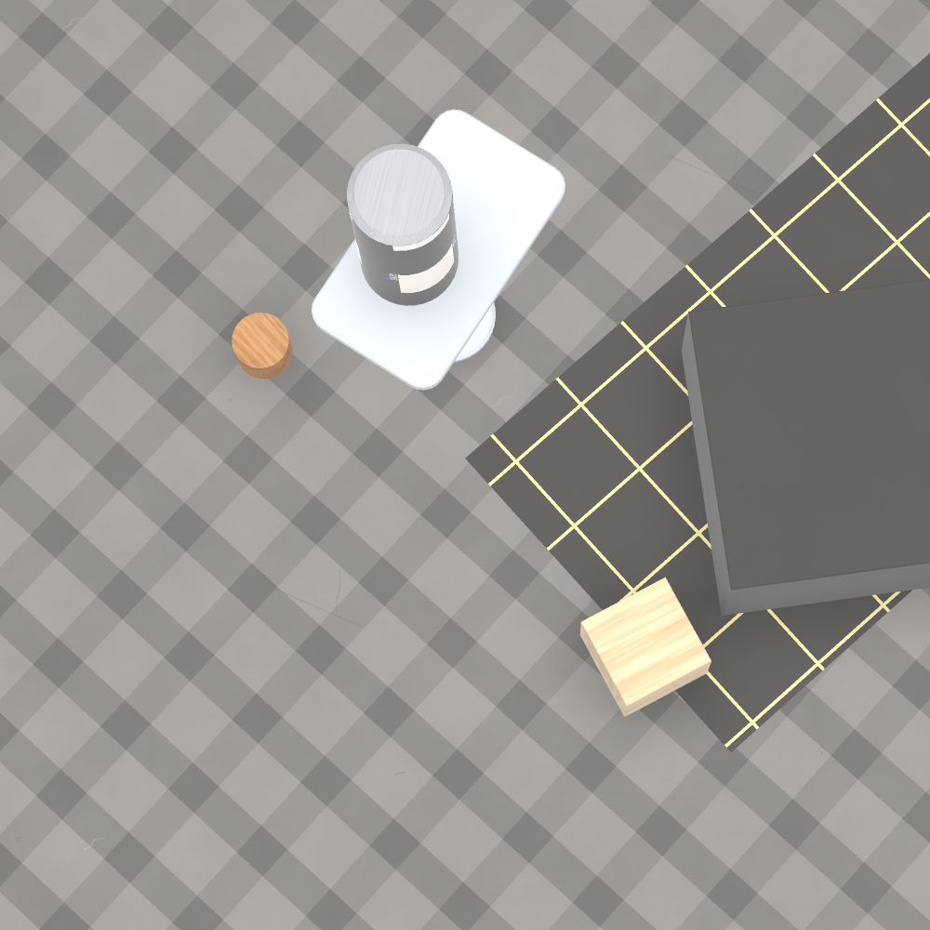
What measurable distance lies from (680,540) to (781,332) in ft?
0.49

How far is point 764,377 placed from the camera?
5.967ft

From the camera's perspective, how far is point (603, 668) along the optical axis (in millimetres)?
1854

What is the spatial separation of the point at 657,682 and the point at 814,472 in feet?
0.48

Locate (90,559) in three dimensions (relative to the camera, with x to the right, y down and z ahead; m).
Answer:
(-0.218, 0.055, 1.907)

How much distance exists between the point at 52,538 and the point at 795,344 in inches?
17.62

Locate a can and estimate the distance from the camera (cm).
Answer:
[404,223], 163.7 cm

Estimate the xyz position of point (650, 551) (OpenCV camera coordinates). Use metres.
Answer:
(0.108, 0.050, 1.900)

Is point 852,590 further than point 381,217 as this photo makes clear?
Yes

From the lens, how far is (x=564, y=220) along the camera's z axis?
6.364 ft

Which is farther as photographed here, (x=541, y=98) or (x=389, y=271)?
(x=541, y=98)

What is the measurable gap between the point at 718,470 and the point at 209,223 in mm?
353

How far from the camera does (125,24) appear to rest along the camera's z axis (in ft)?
6.46

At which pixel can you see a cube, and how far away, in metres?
(644, 646), 1.835 metres

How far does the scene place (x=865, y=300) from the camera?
1.83 meters

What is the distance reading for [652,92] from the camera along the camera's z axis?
6.409ft

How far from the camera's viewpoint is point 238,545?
1.91m

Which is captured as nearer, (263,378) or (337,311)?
(337,311)

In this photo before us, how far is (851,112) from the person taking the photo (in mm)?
1948
